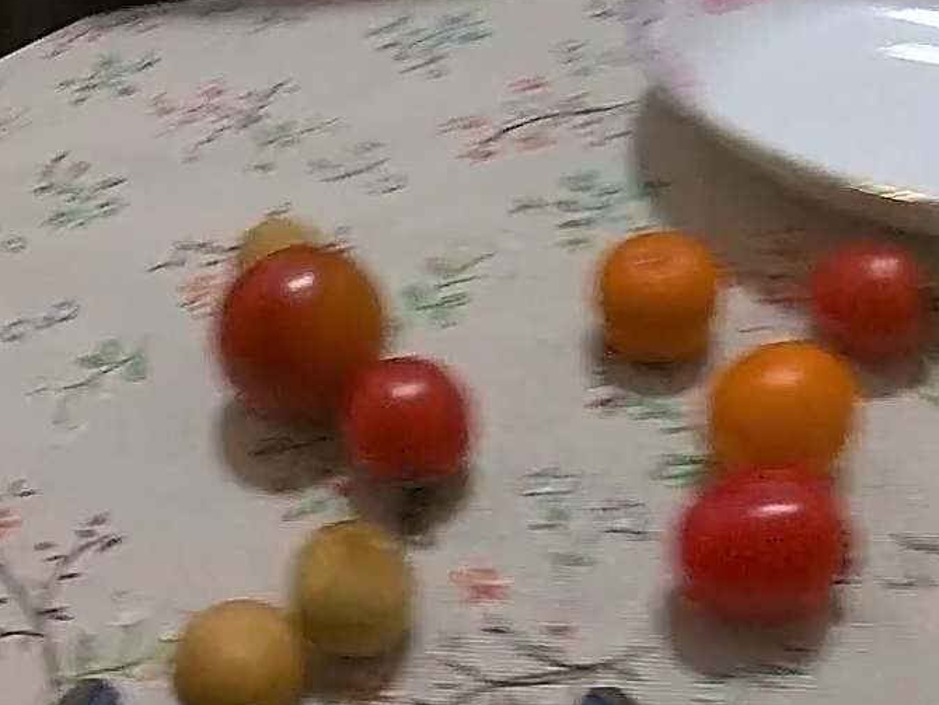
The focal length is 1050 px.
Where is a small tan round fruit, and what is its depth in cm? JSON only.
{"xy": [353, 586], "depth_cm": 19.6}
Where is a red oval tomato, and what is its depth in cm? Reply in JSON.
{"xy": [408, 428], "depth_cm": 22.0}
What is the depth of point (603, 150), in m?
0.307
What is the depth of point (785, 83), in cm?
30.2
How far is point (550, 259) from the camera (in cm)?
27.8
